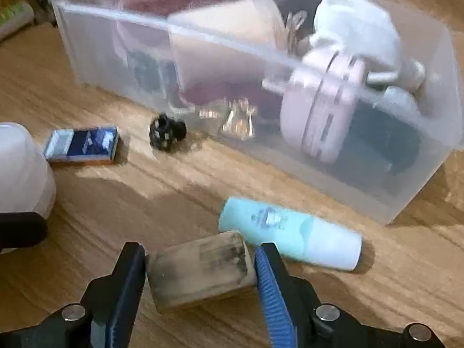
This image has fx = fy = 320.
Measured from the camera, the closer of the dark blue card box at (84,146) and the grubby eraser block at (200,270) is the grubby eraser block.
To fit around the small black clip at (167,130), the fingers should spread 2.2 cm.
From where the picture was taken, the pale blue tube at (288,231) is about 14.2 cm away.
